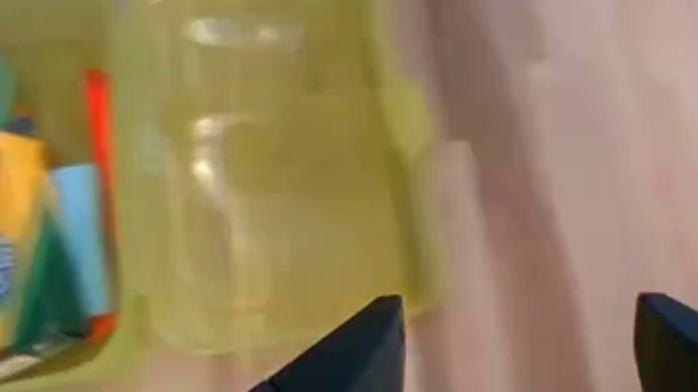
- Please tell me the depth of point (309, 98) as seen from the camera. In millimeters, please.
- 383 mm
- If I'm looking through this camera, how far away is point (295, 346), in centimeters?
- 33.0 cm
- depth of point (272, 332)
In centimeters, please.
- 33.3 cm
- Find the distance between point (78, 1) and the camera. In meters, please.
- 0.404 m
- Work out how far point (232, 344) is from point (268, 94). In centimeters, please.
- 14.1 cm
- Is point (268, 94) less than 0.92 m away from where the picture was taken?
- Yes
